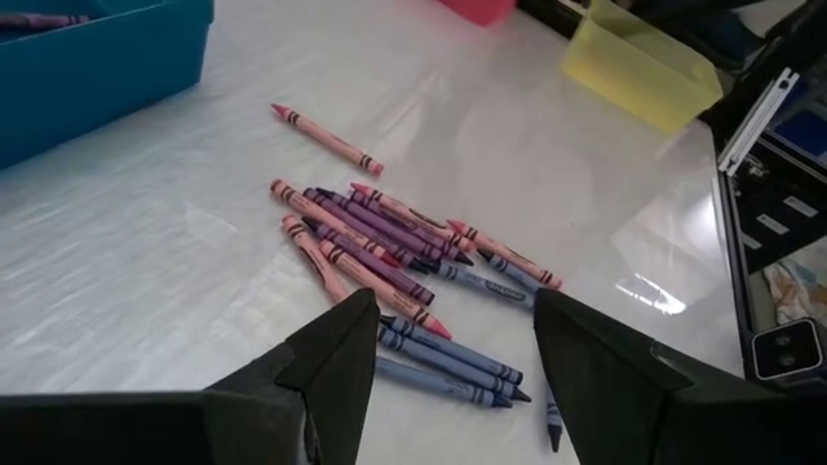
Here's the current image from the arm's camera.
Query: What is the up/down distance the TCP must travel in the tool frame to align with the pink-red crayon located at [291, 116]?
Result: Up 3.5 centimetres
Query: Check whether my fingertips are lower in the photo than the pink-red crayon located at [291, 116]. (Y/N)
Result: Y
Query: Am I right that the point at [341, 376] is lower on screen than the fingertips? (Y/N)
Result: Y
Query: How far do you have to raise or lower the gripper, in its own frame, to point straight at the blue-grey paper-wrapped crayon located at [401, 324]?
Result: Down 6.3 centimetres
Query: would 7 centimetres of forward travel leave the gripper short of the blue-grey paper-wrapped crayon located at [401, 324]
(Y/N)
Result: Y
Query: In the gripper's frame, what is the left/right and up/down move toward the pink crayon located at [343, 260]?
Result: Left 5.2 centimetres / down 3.6 centimetres
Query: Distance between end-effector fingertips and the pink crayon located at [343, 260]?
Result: 13.4 centimetres
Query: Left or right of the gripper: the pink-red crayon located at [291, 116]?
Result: Left
